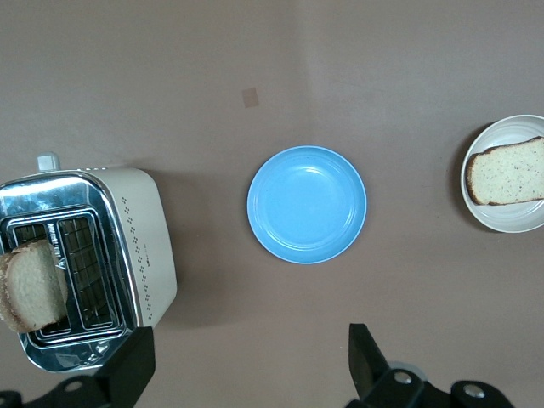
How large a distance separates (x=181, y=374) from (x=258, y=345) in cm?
15.6

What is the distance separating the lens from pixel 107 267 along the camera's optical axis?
1.297ft

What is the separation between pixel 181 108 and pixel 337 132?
262 mm

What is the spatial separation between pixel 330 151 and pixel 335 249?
0.544 feet

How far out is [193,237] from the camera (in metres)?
0.573

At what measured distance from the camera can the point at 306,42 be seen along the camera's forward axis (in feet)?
1.748

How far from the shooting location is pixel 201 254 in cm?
57.8

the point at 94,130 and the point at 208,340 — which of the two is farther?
the point at 208,340

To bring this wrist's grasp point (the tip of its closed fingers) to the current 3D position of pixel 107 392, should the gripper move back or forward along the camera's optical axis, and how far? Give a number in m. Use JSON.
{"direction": "back", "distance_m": 0.054}

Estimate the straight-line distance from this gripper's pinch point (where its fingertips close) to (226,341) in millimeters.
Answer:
481

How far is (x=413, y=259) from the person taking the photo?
588mm

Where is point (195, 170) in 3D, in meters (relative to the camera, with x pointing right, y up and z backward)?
(-0.133, 0.063, -0.558)

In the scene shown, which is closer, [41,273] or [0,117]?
[41,273]

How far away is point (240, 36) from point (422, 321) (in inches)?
23.35

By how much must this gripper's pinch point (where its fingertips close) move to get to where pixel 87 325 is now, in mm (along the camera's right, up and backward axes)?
(-223, -85, -242)

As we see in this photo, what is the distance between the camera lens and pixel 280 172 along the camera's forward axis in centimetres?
55.0

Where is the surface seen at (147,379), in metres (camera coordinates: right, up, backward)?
(-0.054, -0.073, -0.139)

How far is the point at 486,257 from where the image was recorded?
590mm

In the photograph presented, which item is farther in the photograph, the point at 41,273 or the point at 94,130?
the point at 94,130

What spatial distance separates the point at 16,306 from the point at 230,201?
31.7 cm

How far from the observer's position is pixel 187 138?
550mm

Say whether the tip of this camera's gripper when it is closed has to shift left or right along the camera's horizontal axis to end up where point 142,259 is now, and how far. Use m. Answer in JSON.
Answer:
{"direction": "left", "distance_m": 0.164}

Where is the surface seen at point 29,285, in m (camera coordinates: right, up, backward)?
(-0.280, -0.089, -0.372)

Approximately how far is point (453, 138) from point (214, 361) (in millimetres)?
582

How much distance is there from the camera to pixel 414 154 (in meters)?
0.561
